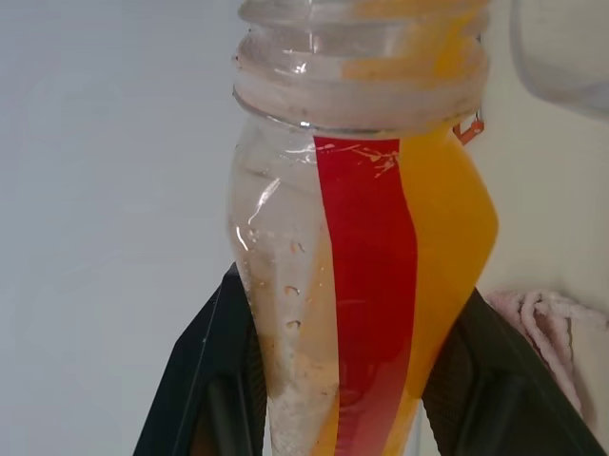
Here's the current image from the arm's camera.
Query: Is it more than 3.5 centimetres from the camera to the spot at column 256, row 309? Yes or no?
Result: Yes.
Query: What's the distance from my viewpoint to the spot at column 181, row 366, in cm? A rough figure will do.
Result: 6 centimetres.
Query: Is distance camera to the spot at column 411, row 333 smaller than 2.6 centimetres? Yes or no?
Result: No.
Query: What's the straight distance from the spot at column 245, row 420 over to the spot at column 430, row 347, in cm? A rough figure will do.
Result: 4 centimetres.
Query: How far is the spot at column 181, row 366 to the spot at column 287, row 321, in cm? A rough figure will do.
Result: 2 centimetres.
